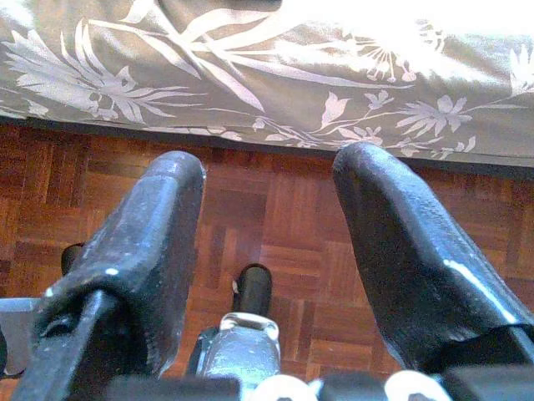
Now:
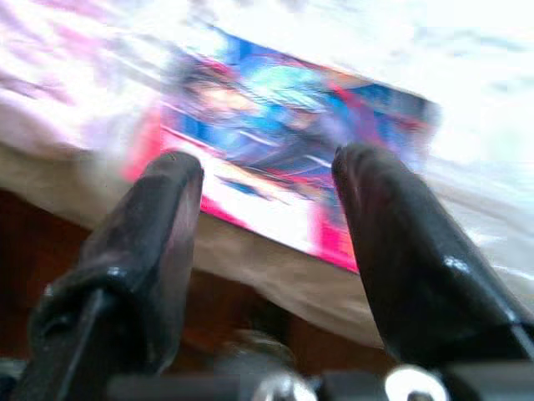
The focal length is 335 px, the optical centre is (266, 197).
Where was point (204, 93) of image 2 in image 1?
out of view
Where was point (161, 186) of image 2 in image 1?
on the gripper
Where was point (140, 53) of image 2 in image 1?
out of view
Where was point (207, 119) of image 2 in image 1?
out of view
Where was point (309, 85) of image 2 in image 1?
out of view
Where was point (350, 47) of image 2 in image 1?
out of view
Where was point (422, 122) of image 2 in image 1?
out of view
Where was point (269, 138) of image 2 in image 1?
out of view
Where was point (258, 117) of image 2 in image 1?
out of view
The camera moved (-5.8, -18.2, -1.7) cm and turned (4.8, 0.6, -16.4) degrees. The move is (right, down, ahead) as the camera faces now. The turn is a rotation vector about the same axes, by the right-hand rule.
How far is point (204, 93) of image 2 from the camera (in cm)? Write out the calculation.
In image 1: out of view, so can't triangulate
Depth by eye ≈ 29.6 cm
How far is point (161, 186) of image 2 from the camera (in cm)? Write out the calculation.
In image 1: it moves with the camera, so can't triangulate
Depth by eye ≈ 6.9 cm
